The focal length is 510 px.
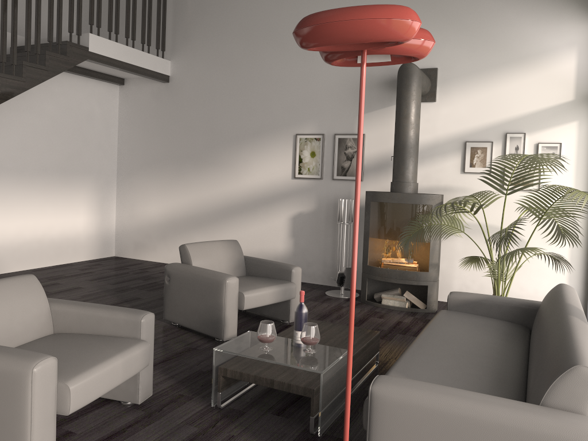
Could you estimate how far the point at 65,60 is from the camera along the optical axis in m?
5.88

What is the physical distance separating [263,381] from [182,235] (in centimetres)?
495

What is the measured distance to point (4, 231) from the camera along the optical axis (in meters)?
6.38

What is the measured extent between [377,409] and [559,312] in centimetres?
127

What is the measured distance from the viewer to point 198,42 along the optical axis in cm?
728

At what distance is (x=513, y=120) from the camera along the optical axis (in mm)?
5504

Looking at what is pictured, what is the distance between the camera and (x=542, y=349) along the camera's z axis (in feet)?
7.78

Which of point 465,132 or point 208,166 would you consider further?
point 208,166

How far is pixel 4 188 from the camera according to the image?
6.35 m

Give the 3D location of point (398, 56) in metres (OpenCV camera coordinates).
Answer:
(0.32, -0.43, 1.53)

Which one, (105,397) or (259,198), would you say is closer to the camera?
(105,397)

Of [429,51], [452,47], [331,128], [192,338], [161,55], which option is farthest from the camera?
[161,55]

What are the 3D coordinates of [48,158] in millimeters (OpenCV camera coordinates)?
(-3324, -569, 6891)

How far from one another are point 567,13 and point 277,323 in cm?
431

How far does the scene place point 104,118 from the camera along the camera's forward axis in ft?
25.3

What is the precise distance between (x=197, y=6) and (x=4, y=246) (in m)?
4.13

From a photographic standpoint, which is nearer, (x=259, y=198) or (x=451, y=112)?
(x=451, y=112)

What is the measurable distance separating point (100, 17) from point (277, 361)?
528 cm

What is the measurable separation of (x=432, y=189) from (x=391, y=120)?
37.7 inches

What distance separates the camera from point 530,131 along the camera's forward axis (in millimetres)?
5433

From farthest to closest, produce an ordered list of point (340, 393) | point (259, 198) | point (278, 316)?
point (259, 198) → point (278, 316) → point (340, 393)

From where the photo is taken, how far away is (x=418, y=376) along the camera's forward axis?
243cm

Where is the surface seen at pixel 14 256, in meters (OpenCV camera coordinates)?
(-3.58, 0.71, 6.51)
